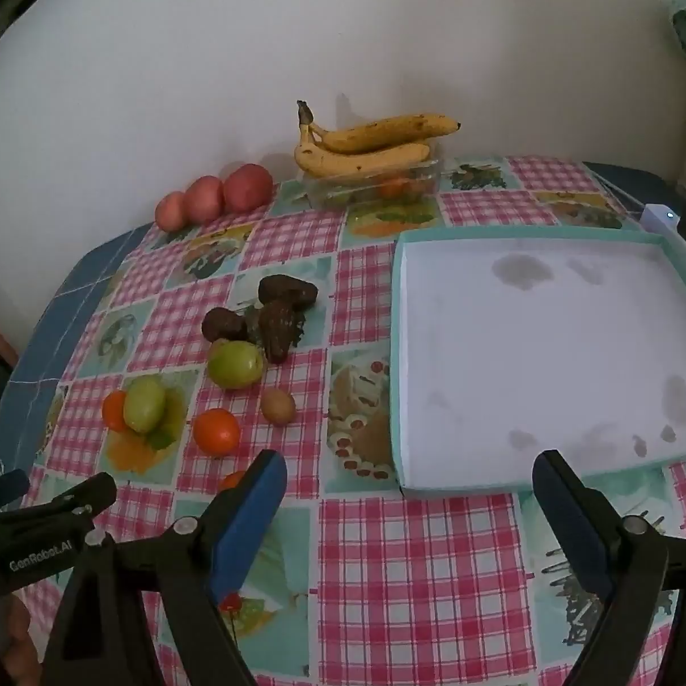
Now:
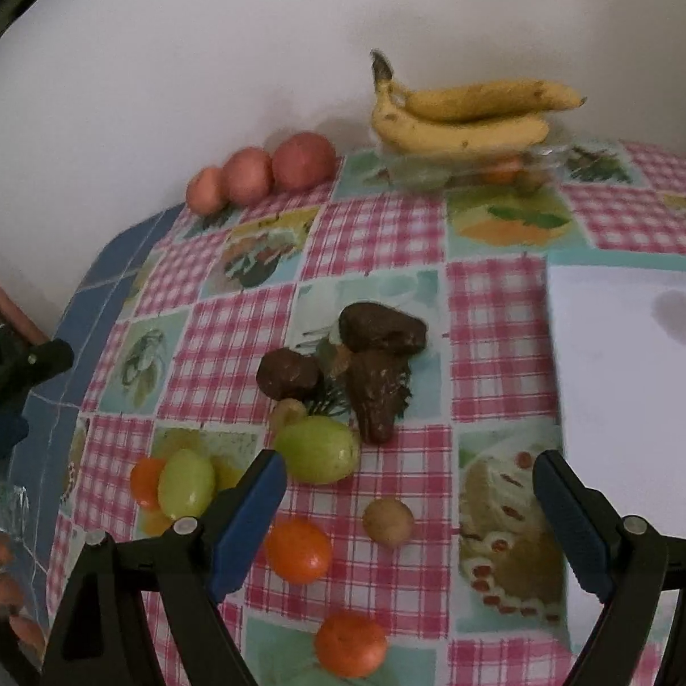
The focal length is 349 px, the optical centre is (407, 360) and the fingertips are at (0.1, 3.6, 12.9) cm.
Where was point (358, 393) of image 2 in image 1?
[265, 327]
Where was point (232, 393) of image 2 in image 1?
[184, 346]
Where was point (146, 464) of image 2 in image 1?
[114, 396]
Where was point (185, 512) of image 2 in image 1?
[141, 421]
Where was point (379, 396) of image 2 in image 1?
[278, 327]
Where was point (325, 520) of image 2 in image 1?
[239, 416]
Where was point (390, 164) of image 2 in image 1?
[309, 187]
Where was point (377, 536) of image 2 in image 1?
[269, 417]
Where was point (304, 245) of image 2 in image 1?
[242, 248]
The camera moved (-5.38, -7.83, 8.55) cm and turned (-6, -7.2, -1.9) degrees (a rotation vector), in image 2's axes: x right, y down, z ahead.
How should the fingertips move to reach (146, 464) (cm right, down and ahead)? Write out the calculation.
In image 1: (114, 396)
Lens distortion: too large to triangulate
Depth ~ 18.8 cm
Right of the camera ~ -18.5 cm
Down from the camera ~ 7.4 cm
From the fingertips = (right, down, depth) - fingertips = (-18.5, 7.4, 18.8) - (0.1, 3.6, 12.9) = (-18.6, 3.8, 5.9) cm
Would the fingertips close on that exact spot? no
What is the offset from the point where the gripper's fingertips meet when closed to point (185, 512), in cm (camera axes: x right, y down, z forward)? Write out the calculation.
In image 1: (141, 421)
Lens distortion: too large to triangulate
Depth ~ 17.0 cm
Right of the camera ~ -13.9 cm
Down from the camera ~ 9.5 cm
From the fingertips = (right, down, depth) - fingertips = (-13.9, 9.5, 17.0) - (0.1, 3.6, 12.9) = (-14.0, 5.9, 4.1) cm
Would the fingertips close on that exact spot? no
